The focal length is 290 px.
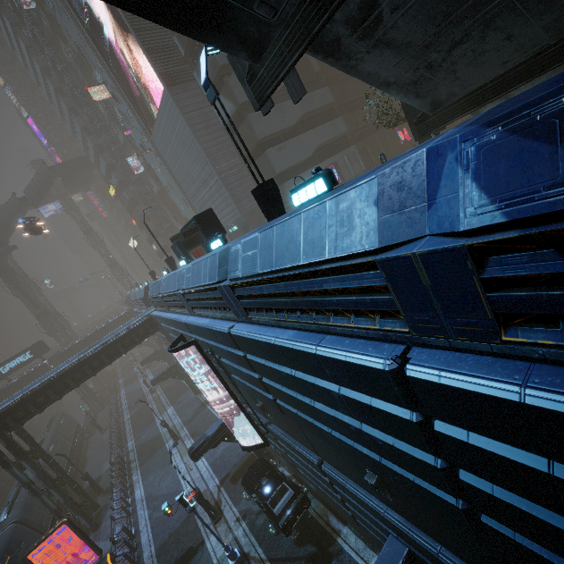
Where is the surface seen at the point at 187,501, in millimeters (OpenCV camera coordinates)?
(-4493, 10406, 13483)

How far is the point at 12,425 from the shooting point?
19.9 m

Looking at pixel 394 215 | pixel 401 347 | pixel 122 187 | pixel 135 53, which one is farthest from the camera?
pixel 122 187

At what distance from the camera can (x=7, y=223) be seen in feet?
153

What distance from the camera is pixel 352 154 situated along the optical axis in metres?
29.2

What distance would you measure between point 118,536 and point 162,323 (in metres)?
14.8

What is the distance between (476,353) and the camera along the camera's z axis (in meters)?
3.14

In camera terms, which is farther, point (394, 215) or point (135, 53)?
point (135, 53)

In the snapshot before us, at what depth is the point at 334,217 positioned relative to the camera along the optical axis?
13.6ft

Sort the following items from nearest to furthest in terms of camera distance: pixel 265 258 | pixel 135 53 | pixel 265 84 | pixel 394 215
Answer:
pixel 394 215 → pixel 265 258 → pixel 265 84 → pixel 135 53

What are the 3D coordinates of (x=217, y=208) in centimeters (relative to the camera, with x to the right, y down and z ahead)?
(-665, -756, 2950)

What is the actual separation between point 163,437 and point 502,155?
116ft

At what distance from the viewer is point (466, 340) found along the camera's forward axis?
3.15 m

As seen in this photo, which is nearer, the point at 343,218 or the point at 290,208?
the point at 343,218

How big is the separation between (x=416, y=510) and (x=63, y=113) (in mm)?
65774

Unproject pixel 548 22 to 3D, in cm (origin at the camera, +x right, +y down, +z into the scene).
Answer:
(653, -636, 706)

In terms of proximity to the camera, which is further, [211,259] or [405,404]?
[211,259]

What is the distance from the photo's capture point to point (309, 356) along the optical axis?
535 cm

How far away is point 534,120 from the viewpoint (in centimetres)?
222

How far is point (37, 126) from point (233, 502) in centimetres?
8718

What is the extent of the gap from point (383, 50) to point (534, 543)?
10.3 meters

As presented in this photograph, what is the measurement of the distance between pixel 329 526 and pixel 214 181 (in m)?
26.4

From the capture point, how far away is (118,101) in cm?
3575
